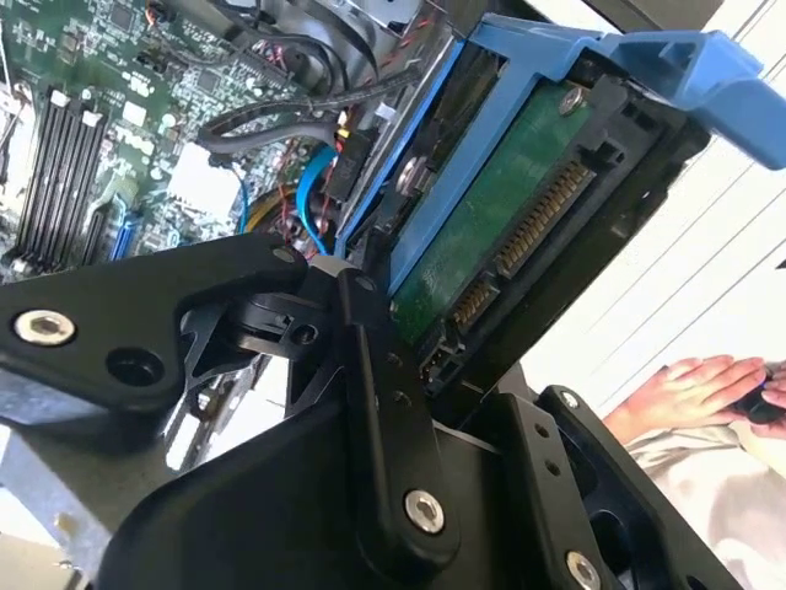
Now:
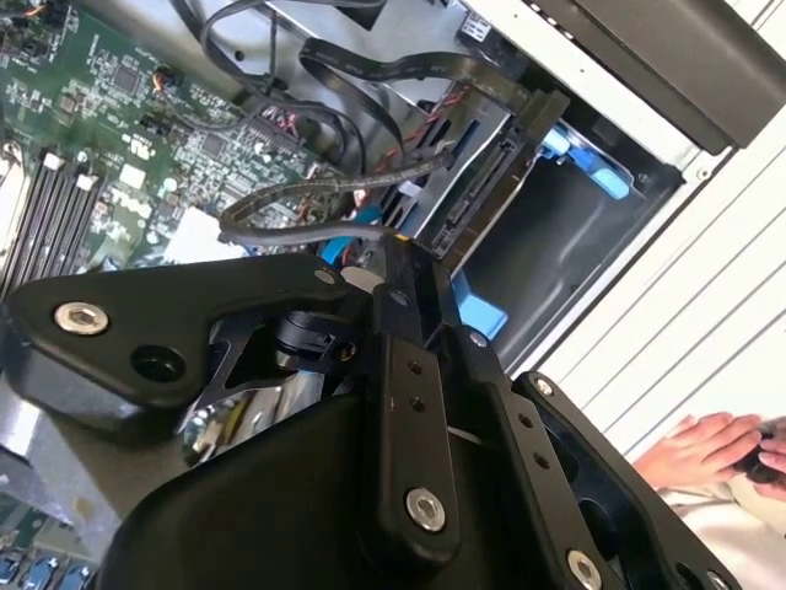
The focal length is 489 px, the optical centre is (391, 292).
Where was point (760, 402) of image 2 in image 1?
[763, 344]
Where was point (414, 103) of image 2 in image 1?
[385, 25]
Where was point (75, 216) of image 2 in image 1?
[84, 153]
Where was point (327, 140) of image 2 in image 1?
[316, 75]
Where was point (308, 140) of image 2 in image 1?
[297, 74]
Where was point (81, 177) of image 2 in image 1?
[86, 114]
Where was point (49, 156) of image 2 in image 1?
[56, 93]
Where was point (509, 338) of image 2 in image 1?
hidden
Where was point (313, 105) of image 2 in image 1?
[299, 37]
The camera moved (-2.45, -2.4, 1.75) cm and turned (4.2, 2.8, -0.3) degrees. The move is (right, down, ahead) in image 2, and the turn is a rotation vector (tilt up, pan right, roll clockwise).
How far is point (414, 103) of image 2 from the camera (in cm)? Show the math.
Same point in image 1: (385, 25)
Lens distortion: small
With the camera's turn undone = (385, 25) rotated by (-4.2, -2.8, 0.3) degrees = (363, 69)
Shift in x = 363 - 414 = -51 px
Pixels from centre = 363 - 391 = -28 px
Depth = (focal length * move right - pixels from centre * move ahead) / shift = (489 * (-2.45) - (-28) * 1.75) / (-51) = (-1198.05 - (-49)) / (-51) = -1149.05 / (-51) = 22.5 cm
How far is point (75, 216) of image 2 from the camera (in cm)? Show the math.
Same point in image 1: (84, 153)
Lens distortion: small
With the camera's turn undone = (84, 153) rotated by (-4.2, -2.8, 0.3) degrees = (56, 186)
Shift in y = 186 - 216 = -30 px
Pixels from centre = 186 - 292 = -106 px
Depth = (focal length * move down - pixels from centre * move ahead) / shift = (489 * (-2.4) - (-106) * 1.75) / (-30) = (-1173.6 - (-185.5)) / (-30) = -988.1 / (-30) = 32.9 cm
